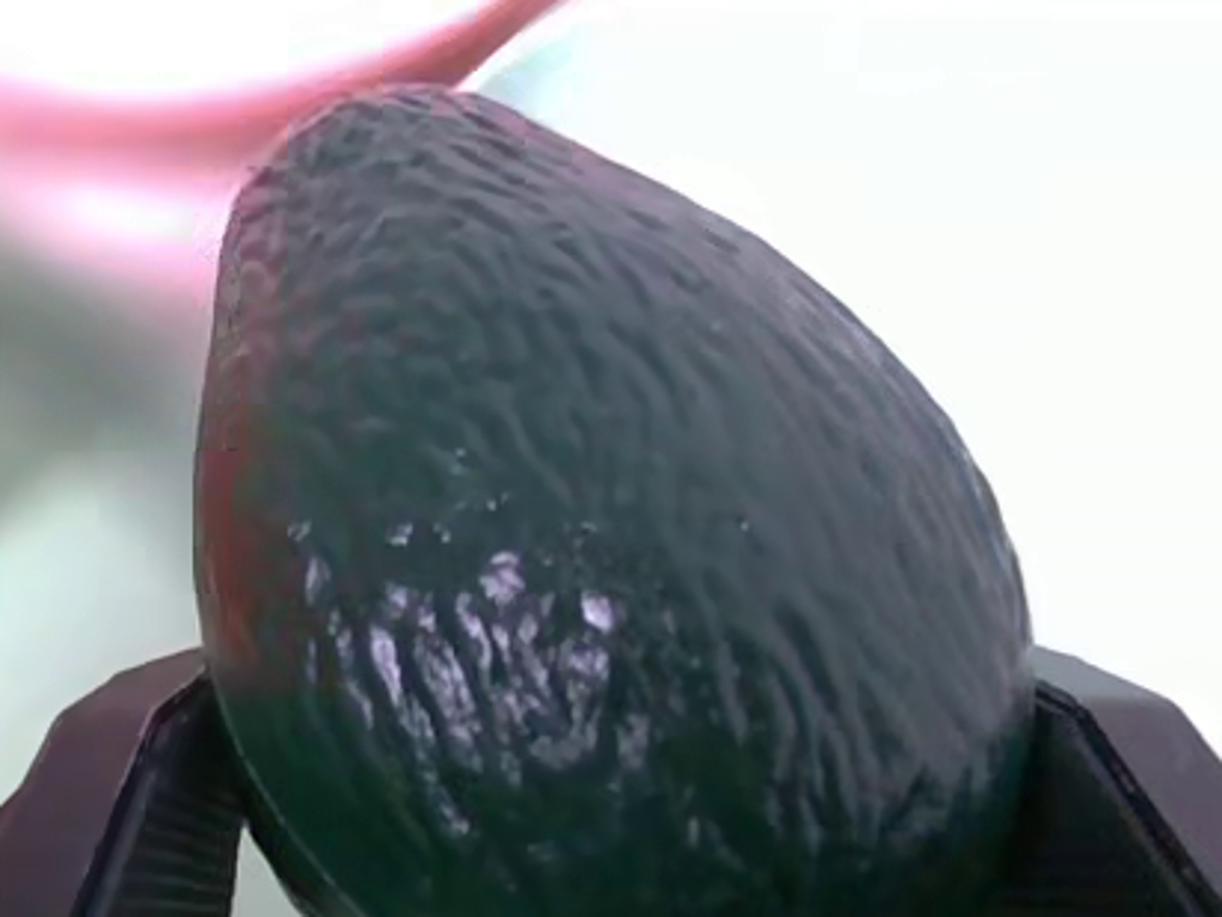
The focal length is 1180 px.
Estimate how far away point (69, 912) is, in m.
0.061
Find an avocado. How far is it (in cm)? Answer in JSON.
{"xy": [612, 592], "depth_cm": 6.3}
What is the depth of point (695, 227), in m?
0.084
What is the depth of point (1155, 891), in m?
0.064
